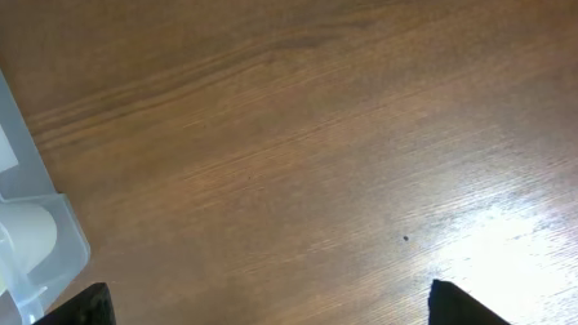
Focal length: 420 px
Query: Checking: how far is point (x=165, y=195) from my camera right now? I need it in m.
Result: I'd estimate 0.390 m.
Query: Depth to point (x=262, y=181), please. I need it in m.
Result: About 0.394 m from the camera.
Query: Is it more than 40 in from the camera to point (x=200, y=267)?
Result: no
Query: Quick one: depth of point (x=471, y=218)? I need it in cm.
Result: 40.9 cm from the camera.
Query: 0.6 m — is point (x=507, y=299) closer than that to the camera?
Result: yes
